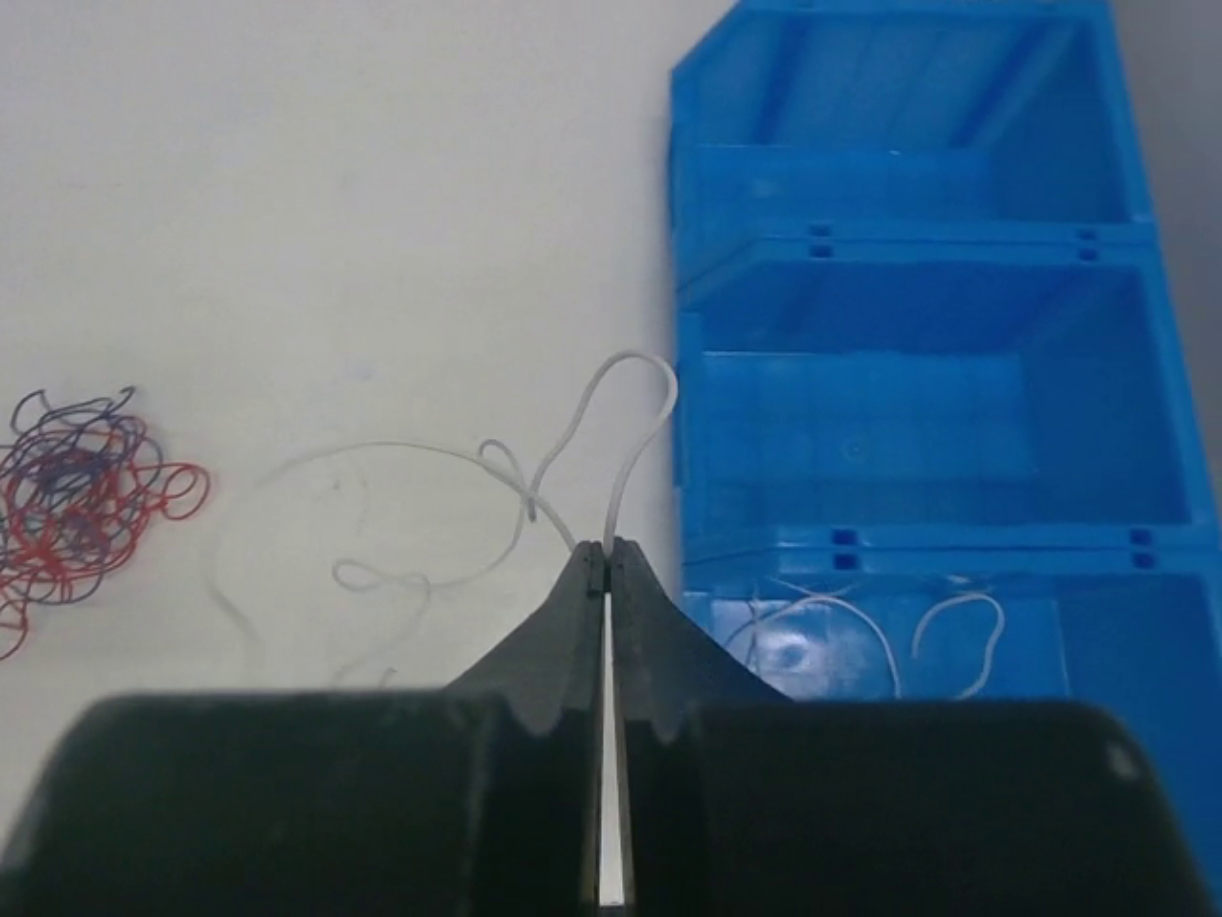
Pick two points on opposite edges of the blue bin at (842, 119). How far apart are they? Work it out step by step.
True size ≈ 24.1 cm
Edge pixels: (673, 144), (1128, 107)
Size in the image = sqrt((1128 - 673)^2 + (144 - 107)^2) = 457 px
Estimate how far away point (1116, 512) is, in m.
0.38
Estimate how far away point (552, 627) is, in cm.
9.9
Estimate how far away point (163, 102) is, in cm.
50.8
